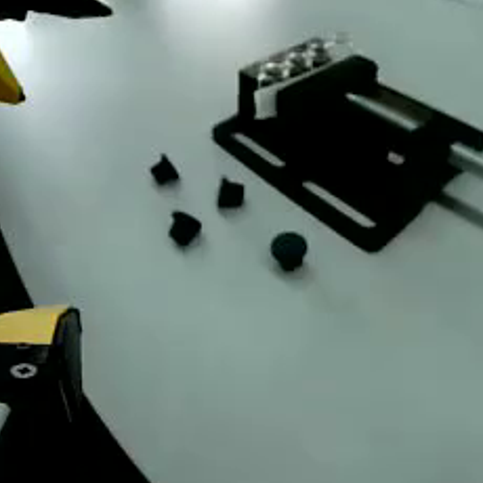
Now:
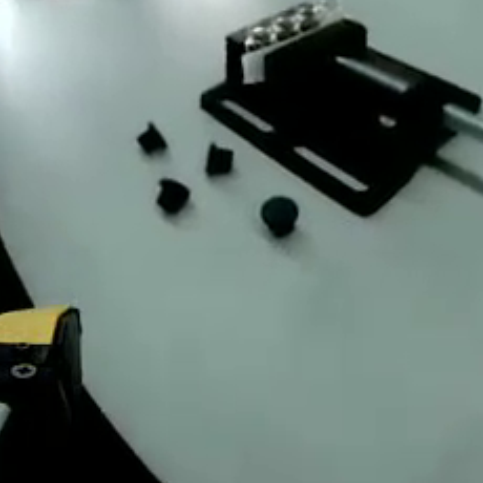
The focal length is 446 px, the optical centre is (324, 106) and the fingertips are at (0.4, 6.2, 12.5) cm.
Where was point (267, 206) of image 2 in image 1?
[276, 241]
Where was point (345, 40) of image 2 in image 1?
[356, 77]
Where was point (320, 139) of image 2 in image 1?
[329, 175]
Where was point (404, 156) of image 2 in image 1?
[411, 193]
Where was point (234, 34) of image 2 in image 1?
[247, 69]
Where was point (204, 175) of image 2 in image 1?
[216, 208]
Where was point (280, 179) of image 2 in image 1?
[290, 214]
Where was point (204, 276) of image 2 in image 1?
[214, 307]
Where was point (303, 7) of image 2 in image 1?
[315, 42]
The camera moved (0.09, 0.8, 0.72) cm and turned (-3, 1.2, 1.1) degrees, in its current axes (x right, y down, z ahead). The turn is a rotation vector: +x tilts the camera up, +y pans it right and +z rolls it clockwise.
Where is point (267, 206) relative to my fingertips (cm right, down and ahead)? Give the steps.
Match in image 1: (276, 241)
Lens distortion: too large to triangulate
Depth: about 21.7 cm
Right of the camera = (x - centre x) * depth / focal length = (267 - 324) * 21.7 / 446 = -2.8 cm
Down from the camera = (y - centre y) * depth / focal length = (206 - 106) * 21.7 / 446 = 4.9 cm
Offset = (right, down, depth) - fingertips = (-2.8, 4.9, 21.7) - (0.4, 6.2, 12.5) = (-3.2, -1.3, 9.2) cm
Is that point where the fingertips would close? no
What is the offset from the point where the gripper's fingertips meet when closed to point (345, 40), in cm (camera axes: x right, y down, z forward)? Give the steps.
Match in image 1: (356, 77)
Lens distortion: small
With the camera's turn undone = (356, 77) rotated by (3, -1.2, -1.1) degrees = (346, 53)
Shift in y = 53 - 40 = 13 px
Pixels from centre = 53 - 106 = -53 px
Depth = (focal length * move down - pixels from centre * move ahead) / shift = (446 * 0.8 - (-53) * 0.72) / 13 = (356.8 - (-38.16)) / 13 = 394.96 / 13 = 30.4 cm
Right of the camera = (x - centre x) * depth / focal length = (345 - 324) * 30.4 / 446 = 1.4 cm
Down from the camera = (y - centre y) * depth / focal length = (40 - 106) * 30.4 / 446 = -4.5 cm
Offset = (right, down, depth) - fingertips = (1.4, -4.5, 30.4) - (0.4, 6.2, 12.5) = (1.0, -10.7, 17.9) cm
Is that point where the fingertips would close? no
